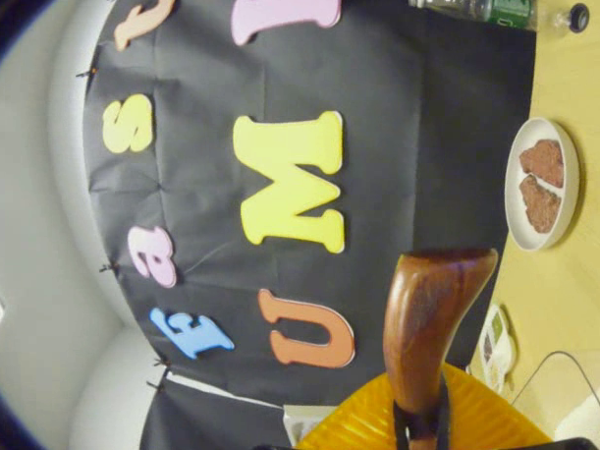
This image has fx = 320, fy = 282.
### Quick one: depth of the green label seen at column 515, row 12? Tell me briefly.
Roughly 0.245m from the viewpoint.

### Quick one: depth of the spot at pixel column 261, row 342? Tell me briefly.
Roughly 0.991m from the viewpoint.

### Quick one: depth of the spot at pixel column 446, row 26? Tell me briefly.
Roughly 0.475m from the viewpoint.

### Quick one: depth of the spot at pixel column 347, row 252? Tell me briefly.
Roughly 0.765m from the viewpoint.

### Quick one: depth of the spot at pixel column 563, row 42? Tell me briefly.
Roughly 0.268m from the viewpoint.

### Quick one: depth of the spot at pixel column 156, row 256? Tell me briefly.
Roughly 1.031m from the viewpoint.

